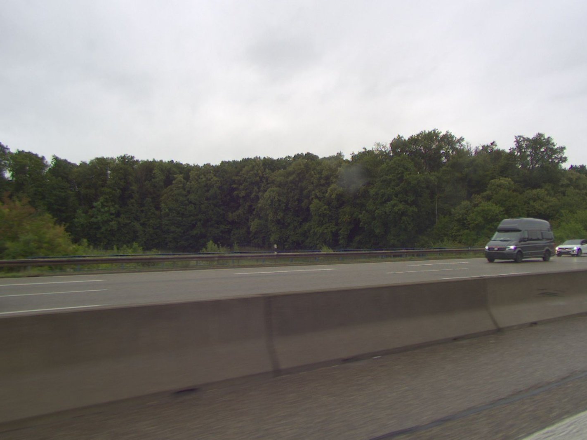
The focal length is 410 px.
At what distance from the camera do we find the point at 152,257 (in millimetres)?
21353

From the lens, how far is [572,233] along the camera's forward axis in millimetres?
63509

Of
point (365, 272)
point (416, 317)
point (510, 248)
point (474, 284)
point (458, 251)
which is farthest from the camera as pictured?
point (458, 251)

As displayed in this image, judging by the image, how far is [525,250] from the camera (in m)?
28.4

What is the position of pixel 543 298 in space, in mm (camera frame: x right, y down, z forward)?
(4485, 1361, 7672)

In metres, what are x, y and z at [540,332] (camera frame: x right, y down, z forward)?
(3.65, 1.61, 6.30)

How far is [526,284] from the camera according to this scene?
7337 millimetres

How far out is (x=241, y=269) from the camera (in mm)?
18656

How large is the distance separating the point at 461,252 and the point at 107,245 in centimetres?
3312

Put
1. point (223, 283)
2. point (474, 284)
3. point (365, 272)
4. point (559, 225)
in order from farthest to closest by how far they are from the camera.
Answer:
point (559, 225) → point (365, 272) → point (223, 283) → point (474, 284)

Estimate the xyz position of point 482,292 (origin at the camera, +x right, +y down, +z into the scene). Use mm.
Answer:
(2961, 1106, 6639)

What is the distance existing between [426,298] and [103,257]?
296 inches

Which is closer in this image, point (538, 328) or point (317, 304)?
point (317, 304)

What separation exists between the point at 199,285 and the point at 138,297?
9.33 feet

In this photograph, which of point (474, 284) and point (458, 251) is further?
point (458, 251)

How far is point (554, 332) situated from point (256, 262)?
19.2 meters

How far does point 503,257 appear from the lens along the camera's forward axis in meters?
29.2

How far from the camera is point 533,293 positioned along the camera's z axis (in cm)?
748

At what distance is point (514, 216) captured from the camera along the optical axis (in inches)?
3148

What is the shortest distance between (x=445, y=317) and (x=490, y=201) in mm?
82750

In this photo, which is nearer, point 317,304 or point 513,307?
point 317,304

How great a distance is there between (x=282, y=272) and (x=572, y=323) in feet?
37.8

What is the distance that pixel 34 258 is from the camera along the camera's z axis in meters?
8.79
